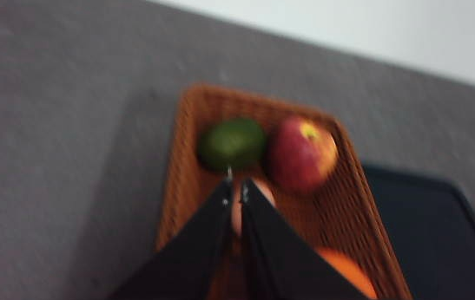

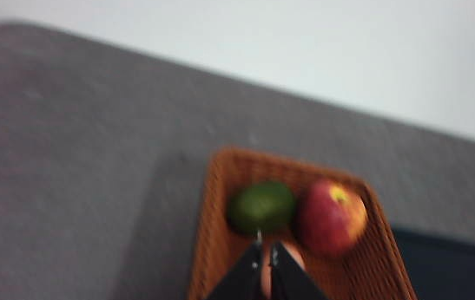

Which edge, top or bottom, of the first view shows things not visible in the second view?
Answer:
bottom
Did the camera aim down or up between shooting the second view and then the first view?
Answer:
down
